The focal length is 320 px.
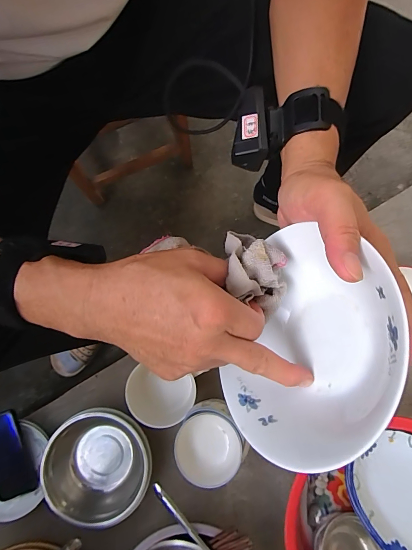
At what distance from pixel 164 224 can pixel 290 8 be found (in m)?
0.573

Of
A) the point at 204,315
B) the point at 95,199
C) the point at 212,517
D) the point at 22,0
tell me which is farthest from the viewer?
the point at 95,199

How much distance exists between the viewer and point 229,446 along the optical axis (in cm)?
53.7

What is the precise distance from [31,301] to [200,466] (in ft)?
1.429

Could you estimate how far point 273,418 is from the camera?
0.257 m

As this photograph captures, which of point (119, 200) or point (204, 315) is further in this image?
point (119, 200)

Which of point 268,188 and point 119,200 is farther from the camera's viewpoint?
point 119,200

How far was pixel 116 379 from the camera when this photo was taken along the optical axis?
0.666m

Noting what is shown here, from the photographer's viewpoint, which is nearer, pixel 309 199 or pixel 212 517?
pixel 309 199

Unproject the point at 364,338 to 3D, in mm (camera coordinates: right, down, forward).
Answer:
(118, 48, 239)

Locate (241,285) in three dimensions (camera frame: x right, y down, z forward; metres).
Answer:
(0.028, 0.008, 0.254)

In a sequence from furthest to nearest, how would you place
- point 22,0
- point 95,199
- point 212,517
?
point 95,199, point 212,517, point 22,0

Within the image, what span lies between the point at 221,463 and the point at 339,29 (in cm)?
58.4

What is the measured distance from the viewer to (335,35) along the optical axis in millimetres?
274

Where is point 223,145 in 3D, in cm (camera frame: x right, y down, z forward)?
(4.6, -35.0, 86.5)

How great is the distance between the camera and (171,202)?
2.809 ft

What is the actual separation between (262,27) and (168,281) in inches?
12.72

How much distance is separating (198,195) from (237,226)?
0.438 ft

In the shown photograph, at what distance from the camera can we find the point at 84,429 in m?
0.622

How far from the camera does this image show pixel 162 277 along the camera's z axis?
0.224 meters

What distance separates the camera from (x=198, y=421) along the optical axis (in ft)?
1.866

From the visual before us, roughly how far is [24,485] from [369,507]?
2.099 ft

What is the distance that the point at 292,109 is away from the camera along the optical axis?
27.4 centimetres
